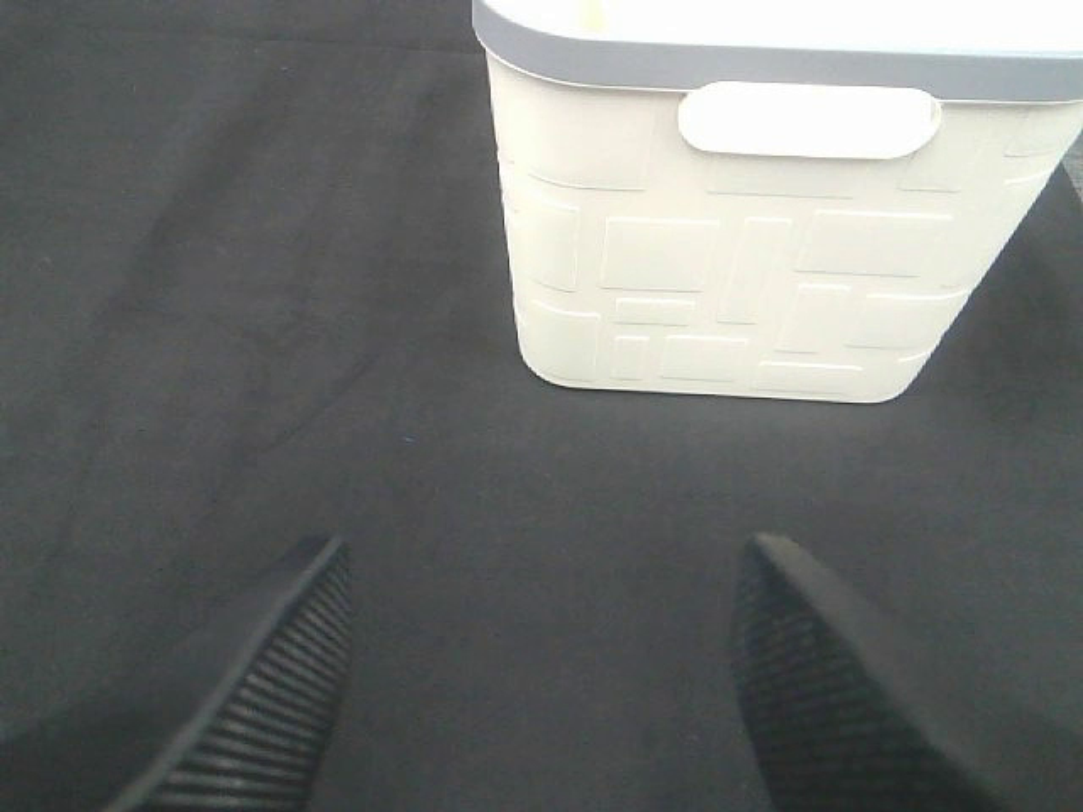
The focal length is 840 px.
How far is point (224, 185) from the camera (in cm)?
54.9
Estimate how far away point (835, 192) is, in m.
0.337
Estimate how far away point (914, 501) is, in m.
0.412
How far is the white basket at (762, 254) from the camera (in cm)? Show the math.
Actual size ≈ 21.7 cm
Edges: (503, 202), (1034, 202)
Size in pixels = 1034 − 503 = 531 px
Distance from the camera = focal length × actual size ÷ size in pixels = 840 × 21.7 ÷ 531 = 34.3 cm
